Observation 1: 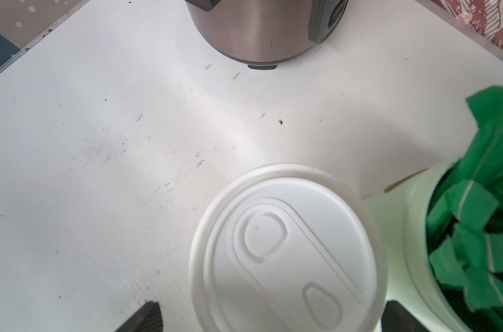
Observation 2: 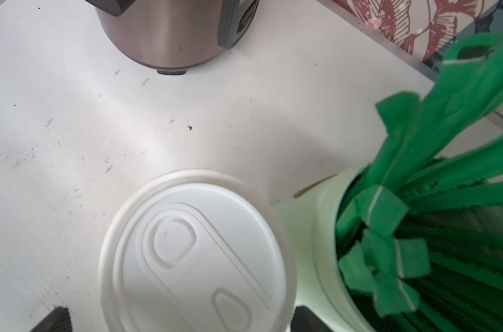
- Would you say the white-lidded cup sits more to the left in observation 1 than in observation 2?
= no
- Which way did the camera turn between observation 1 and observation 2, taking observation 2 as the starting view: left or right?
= left
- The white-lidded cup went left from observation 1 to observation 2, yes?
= yes
